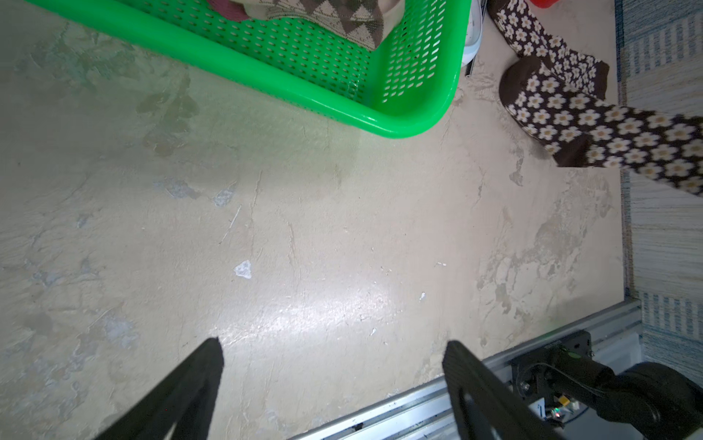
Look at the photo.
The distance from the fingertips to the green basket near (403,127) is 158 mm.
